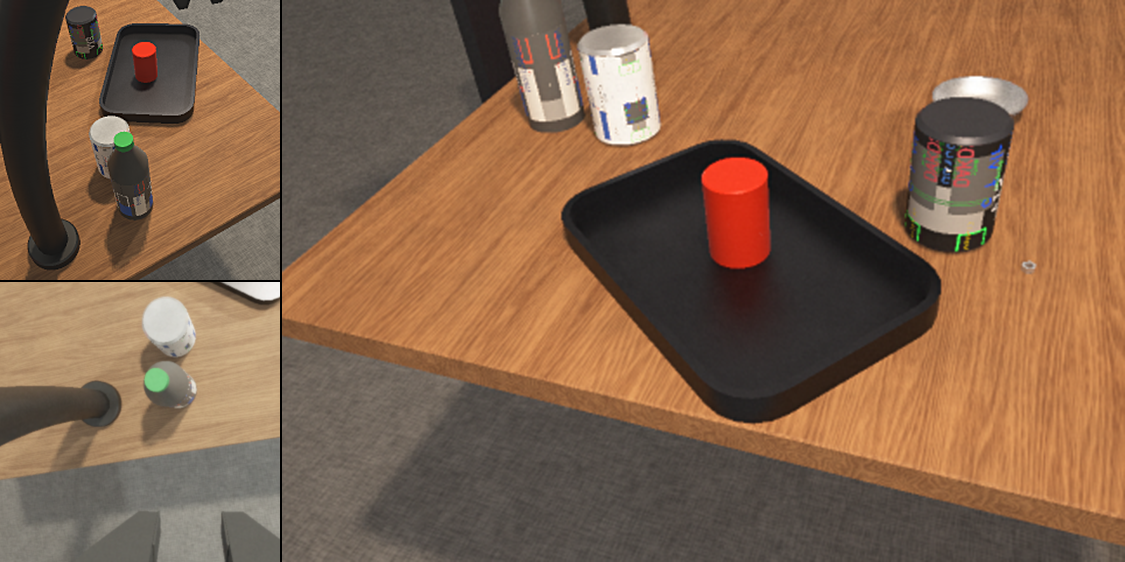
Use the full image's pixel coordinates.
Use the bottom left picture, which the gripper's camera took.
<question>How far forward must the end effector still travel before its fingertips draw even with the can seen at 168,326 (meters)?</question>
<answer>about 0.393 m</answer>
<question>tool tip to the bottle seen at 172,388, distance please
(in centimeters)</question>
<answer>about 31.3 cm</answer>
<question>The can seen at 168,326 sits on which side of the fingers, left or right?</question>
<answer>left</answer>
